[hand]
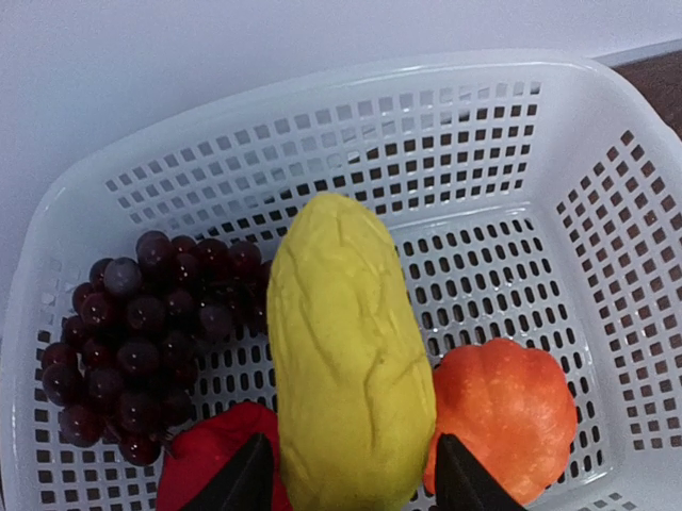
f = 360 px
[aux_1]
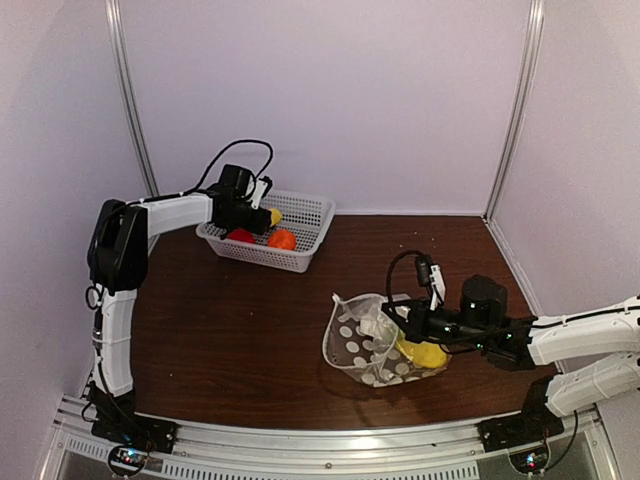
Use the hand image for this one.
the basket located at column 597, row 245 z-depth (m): 0.17
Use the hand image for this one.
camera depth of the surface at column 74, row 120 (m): 0.16
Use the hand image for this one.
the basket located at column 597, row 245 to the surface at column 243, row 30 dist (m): 0.24
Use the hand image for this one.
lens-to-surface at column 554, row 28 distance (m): 0.26
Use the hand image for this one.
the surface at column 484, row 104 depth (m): 0.17
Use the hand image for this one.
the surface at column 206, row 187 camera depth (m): 0.19
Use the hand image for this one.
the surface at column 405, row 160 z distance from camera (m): 0.19
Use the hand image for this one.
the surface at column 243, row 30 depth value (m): 0.17
